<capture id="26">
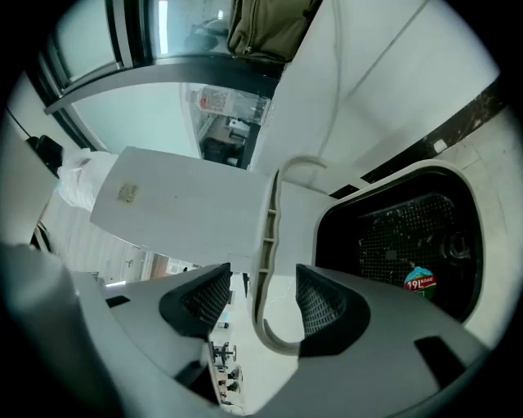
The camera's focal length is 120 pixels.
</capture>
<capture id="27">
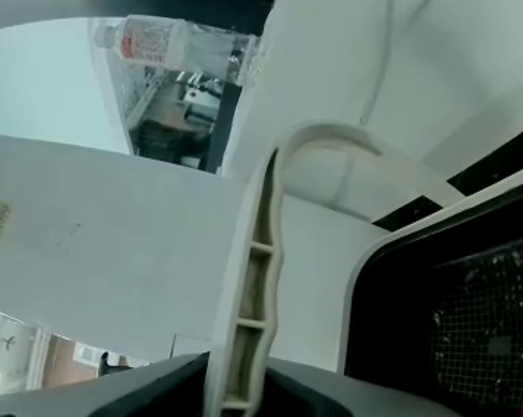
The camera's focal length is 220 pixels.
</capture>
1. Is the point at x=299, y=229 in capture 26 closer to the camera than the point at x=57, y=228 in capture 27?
No.
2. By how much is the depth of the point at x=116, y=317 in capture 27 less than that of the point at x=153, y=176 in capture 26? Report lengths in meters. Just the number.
0.069
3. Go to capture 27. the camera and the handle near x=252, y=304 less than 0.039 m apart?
No.
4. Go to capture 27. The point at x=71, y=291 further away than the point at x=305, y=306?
No.
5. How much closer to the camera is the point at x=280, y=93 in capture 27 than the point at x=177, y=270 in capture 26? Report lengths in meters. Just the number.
2.494
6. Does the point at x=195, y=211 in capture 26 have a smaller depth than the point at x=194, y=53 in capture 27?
No.
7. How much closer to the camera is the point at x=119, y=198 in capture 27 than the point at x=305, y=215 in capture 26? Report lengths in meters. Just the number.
0.088
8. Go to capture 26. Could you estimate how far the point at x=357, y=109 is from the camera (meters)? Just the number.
0.148
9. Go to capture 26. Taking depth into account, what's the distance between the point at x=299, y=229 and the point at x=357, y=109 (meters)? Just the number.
0.300
